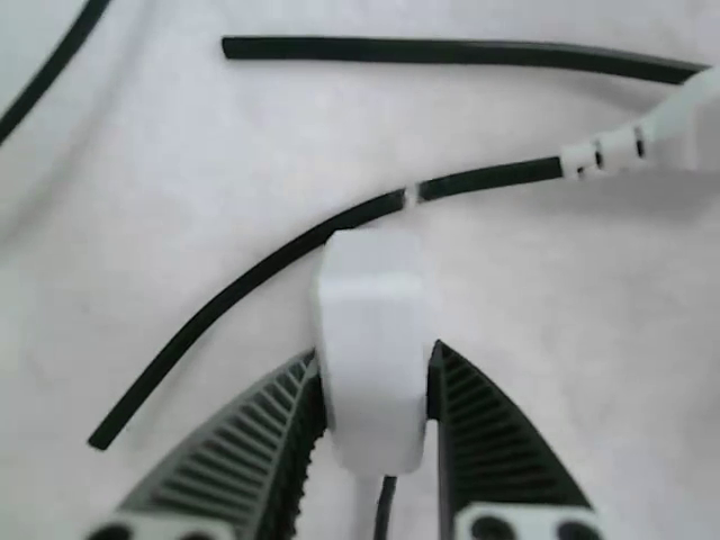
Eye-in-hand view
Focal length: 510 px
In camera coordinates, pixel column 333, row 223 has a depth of 11 centimeters.
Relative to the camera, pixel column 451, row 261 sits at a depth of 11 centimeters.
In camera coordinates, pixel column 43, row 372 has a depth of 12 centimeters.
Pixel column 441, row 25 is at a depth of 10 centimeters.
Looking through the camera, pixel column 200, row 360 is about 12 centimeters away.
